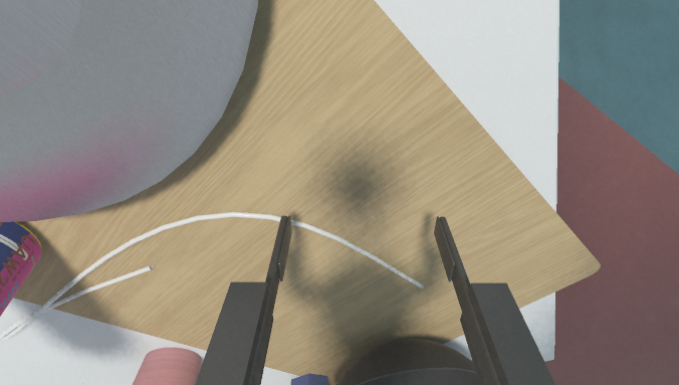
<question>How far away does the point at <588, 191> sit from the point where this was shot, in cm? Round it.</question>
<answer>Depth: 118 cm.</answer>
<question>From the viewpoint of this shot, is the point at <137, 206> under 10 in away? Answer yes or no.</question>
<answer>Yes</answer>
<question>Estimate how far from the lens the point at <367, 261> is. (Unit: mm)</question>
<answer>247 mm or so.</answer>
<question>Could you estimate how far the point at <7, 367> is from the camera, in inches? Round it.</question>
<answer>About 12 in.</answer>
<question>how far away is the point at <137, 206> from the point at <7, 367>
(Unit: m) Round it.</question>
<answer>It comes to 0.24 m.</answer>
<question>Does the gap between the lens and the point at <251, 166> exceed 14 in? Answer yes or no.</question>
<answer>No</answer>
